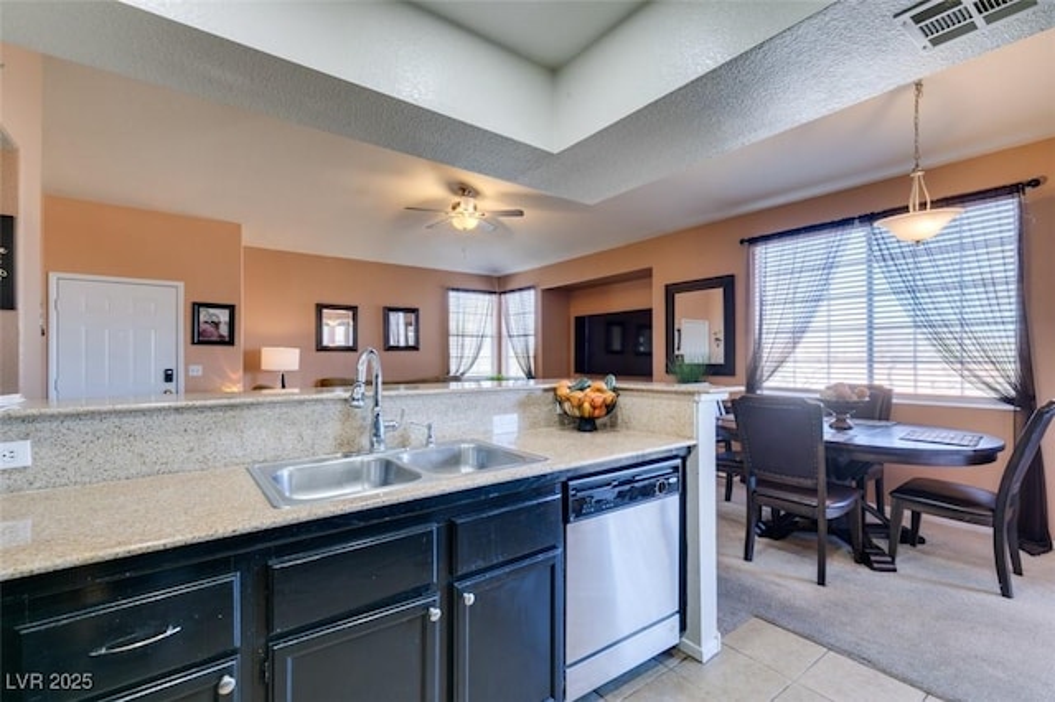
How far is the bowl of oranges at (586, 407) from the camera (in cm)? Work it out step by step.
Endpoints: (553, 396), (619, 396)
Physical size ~ 33.3 cm
Size in pixels = 619 - 553 = 66 px
Focal length ~ 460 px
Distance = focal length * physical size / size in pixels = 460 * 33.3 / 66 = 232.1 cm
